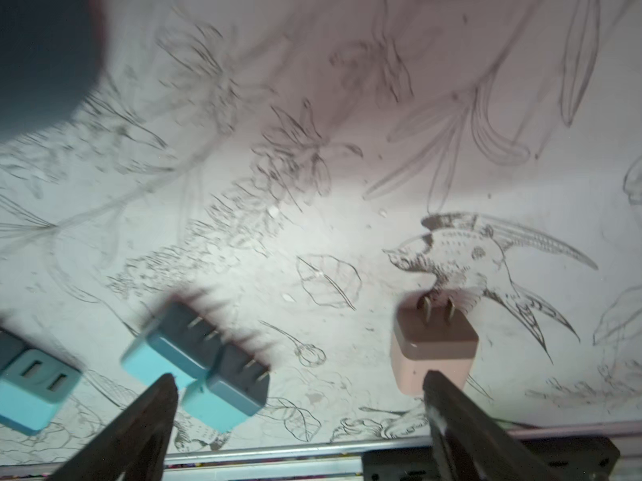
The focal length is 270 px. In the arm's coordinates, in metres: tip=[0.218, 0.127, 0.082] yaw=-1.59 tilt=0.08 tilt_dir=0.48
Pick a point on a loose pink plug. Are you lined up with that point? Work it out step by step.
Loose pink plug: at (432, 354)
Going straight down, the gripper lands at: (307, 273)
Offset right in the picture ≈ 0.072 m
Offset up in the picture ≈ -0.034 m
Picture right, in the arm's axes = (cos(yaw), sin(yaw)) = (cos(-1.59), sin(-1.59)) = (-0.019, -1.000)
Picture up, in the arm's axes = (-sin(yaw), cos(yaw)) = (1.000, -0.019)
Move = offset right * picture right + offset up * picture up = 0.072 * (-0.019, -1.000) + (-0.034) * (1.000, -0.019) = (-0.035, -0.071) m
Goal = tip + move = (0.218, 0.127) + (-0.035, -0.071) = (0.183, 0.056) m
Length of the move = sqrt((-0.035)^2 + (-0.071)^2) = 0.079 m
Lined up (within 0.02 m)? 0.079 >= 0.02, so no
